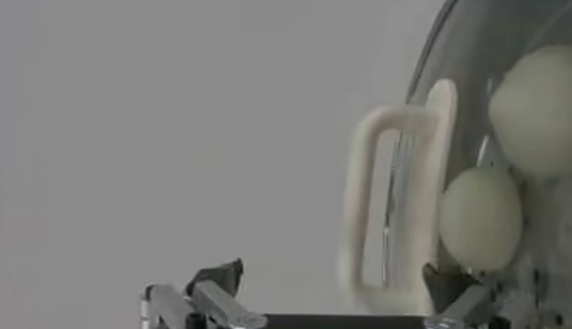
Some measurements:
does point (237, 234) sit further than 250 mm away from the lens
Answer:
yes
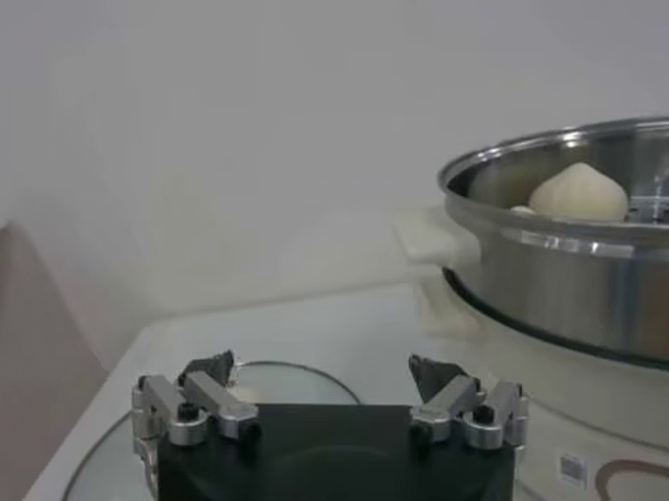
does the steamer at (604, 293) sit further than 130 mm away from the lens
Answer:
yes
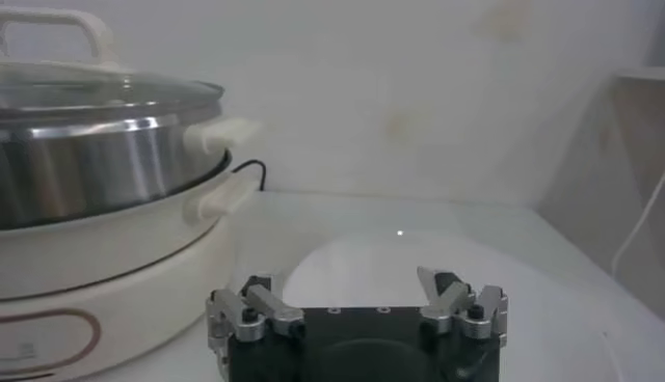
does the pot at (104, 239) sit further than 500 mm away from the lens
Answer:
no
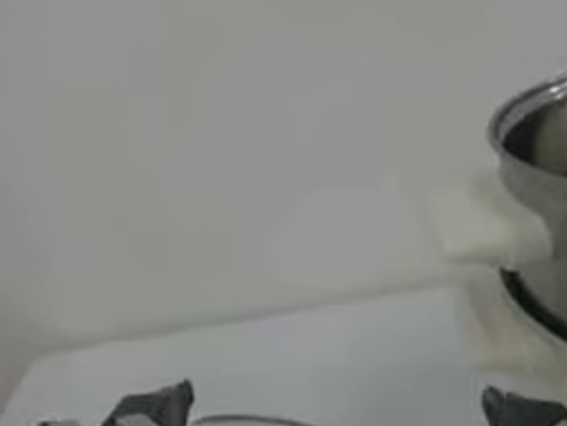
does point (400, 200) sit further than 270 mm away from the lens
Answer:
yes
